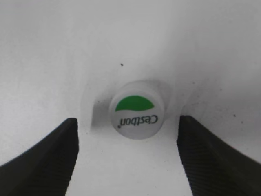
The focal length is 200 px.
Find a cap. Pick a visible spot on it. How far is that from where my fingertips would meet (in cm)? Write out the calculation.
Where the fingertips would meet: pixel (129, 132), depth ~ 12.1 cm
Cap: pixel (137, 109), depth ~ 11.0 cm
Forward = object depth - fingertip depth = 11.0 - 12.1 = -1.1 cm
Right of the fingertips ~ 0.5 cm
Down from the fingertips ~ -1.5 cm
Straight-line distance = sqrt(forward**2 + right**2 + down**2) = sqrt((-1.1)**2 + 0.5**2 + (-1.5)**2) = 1.9 cm
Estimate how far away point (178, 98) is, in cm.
11.2
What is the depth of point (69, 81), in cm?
12.0
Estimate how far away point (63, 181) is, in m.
0.096
